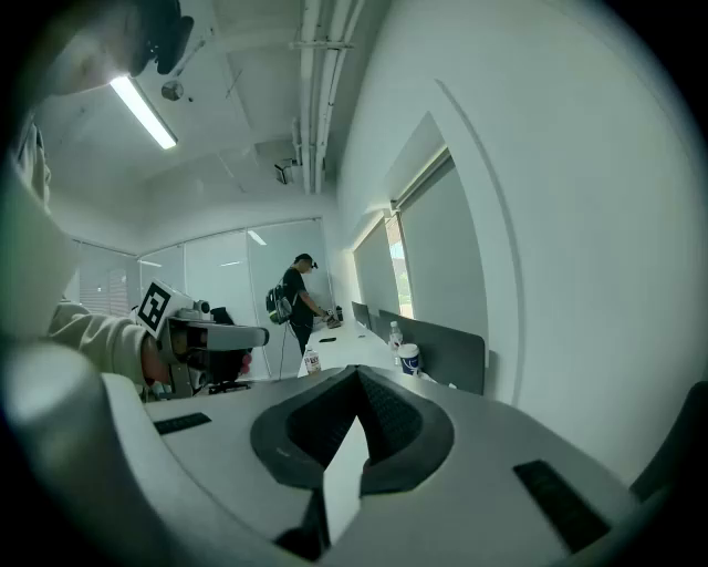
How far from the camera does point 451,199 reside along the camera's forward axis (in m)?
0.679

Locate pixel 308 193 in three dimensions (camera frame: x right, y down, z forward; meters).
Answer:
(-0.813, -1.486, 2.482)

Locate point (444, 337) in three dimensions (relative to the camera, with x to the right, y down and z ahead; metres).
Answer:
(0.280, 0.172, 0.496)

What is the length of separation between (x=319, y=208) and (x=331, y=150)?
100.3cm

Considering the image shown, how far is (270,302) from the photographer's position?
180.0 cm

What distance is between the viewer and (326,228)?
2.553 metres

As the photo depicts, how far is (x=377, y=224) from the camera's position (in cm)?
146.9

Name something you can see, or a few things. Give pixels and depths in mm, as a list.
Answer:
- cup (412, 360): 621 mm

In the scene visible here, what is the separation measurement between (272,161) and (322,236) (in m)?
1.597

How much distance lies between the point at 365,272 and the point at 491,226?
1.771 m

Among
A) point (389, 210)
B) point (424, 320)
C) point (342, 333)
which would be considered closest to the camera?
point (424, 320)

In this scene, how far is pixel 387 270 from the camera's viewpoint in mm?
1424

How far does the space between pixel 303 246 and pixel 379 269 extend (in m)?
1.431

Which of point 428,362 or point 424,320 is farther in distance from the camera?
point 424,320

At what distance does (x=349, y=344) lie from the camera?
1250 millimetres

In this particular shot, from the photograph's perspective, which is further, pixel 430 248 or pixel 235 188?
pixel 235 188

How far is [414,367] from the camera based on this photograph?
62.4cm

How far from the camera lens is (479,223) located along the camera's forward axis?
385mm
